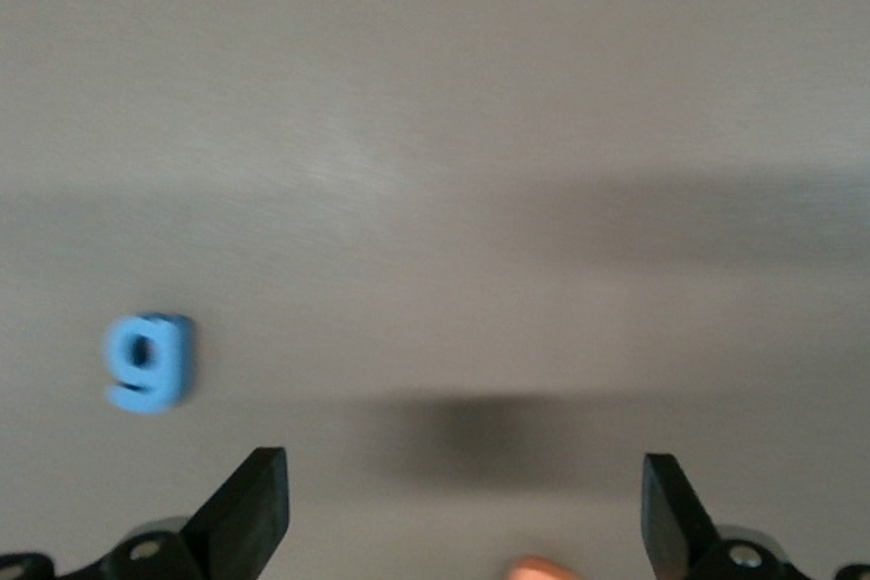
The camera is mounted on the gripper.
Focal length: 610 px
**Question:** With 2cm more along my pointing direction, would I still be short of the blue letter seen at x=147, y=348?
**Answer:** yes

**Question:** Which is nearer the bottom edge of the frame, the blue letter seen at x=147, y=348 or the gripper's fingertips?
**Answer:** the gripper's fingertips

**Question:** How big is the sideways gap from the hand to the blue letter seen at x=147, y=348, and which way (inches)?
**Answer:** 4.5 left

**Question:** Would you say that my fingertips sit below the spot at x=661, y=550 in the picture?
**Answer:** no

